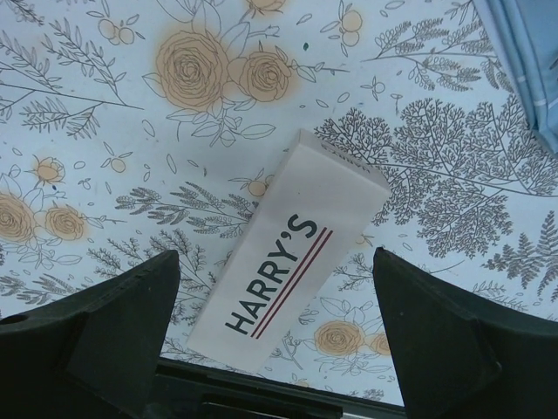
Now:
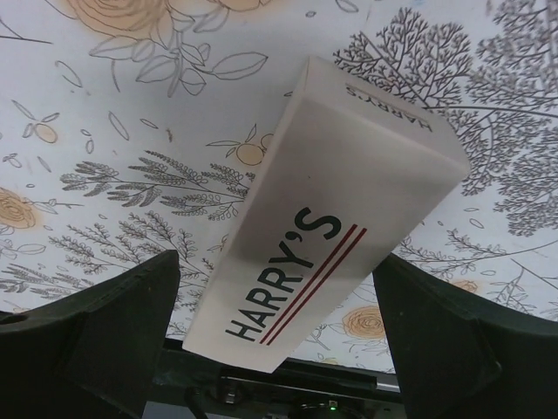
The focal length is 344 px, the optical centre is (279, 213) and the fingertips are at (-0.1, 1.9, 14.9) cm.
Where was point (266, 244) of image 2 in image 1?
[267, 241]
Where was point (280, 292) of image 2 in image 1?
[272, 283]
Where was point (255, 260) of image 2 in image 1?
[257, 255]
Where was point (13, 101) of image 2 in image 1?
[104, 142]
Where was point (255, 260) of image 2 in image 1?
[258, 255]
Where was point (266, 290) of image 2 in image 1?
[262, 281]
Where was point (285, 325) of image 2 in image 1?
[273, 315]
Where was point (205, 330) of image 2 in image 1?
[208, 324]
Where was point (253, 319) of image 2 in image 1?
[249, 311]
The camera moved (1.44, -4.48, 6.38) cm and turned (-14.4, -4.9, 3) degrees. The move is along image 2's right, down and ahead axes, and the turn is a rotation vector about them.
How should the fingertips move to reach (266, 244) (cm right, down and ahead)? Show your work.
Match in image 1: (267, 241)
Lens distortion: small
Corrected for the turn = (267, 241) rotated by (14.4, 4.9, -3) degrees = (296, 154)
Shift in y = 154 − 244 = -90 px
Pixels from centre = 154 − 213 = -59 px
Depth = (focal length × move down − pixels from centre × move ahead) / shift = (344 × (-4.48) − (-59) × 6.38) / (-90) = (-1541.12 − (-376.42)) / (-90) = -1164.7 / (-90) = 12.9 cm
Right of the camera = (x − centre x) × depth / focal length = (266 − 279) × 12.9 / 344 = -0.5 cm
Down from the camera = (y − centre y) × depth / focal length = (244 − 213) × 12.9 / 344 = 1.2 cm
From the fingertips = (right, down, depth) − fingertips = (-0.5, 1.2, 12.9) − (-0.1, 1.9, 14.9) = (-0.4, -0.7, -2.0) cm
Between the fingers? no
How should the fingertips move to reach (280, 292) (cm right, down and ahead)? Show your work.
Match in image 1: (272, 283)
Lens distortion: small
Corrected for the turn = (272, 283) rotated by (14.4, 4.9, -3) degrees = (303, 195)
Shift in y = 195 − 292 = -97 px
Pixels from centre = 195 − 213 = -18 px
Depth = (focal length × move down − pixels from centre × move ahead) / shift = (344 × (-4.48) − (-18) × 6.38) / (-97) = (-1541.12 − (-114.84)) / (-97) = -1426.28 / (-97) = 14.7 cm
Right of the camera = (x − centre x) × depth / focal length = (280 − 279) × 14.7 / 344 = 0.0 cm
Down from the camera = (y − centre y) × depth / focal length = (292 − 213) × 14.7 / 344 = 3.4 cm
From the fingertips = (right, down, depth) − fingertips = (0.0, 3.4, 14.7) − (-0.1, 1.9, 14.9) = (0.1, 1.5, -0.2) cm
Between the fingers? yes
